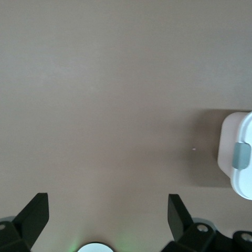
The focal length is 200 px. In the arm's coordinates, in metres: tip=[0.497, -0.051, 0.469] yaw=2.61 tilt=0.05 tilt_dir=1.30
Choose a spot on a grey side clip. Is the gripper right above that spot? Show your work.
Grey side clip: pixel (241, 155)
Going straight down, the gripper lands at: (115, 127)
Error right in the picture ≈ 0.303 m
Error up in the picture ≈ -0.055 m
Picture right, in the arm's axes = (cos(yaw), sin(yaw)) = (cos(2.61), sin(2.61)) = (-0.862, 0.507)
Picture up, in the arm's axes = (-sin(yaw), cos(yaw)) = (-0.507, -0.862)
Move = error right × picture right + error up × picture up = 0.303 × (-0.862, 0.507) + (-0.055) × (-0.507, -0.862) = (-0.233, 0.201) m
New position = tip + move = (0.497, -0.051) + (-0.233, 0.201) = (0.264, 0.150) m
Length of the move = √((-0.233)² + 0.201²) = 0.308 m
Lined up (within 0.02 m)? 0.308 ≥ 0.02, so no
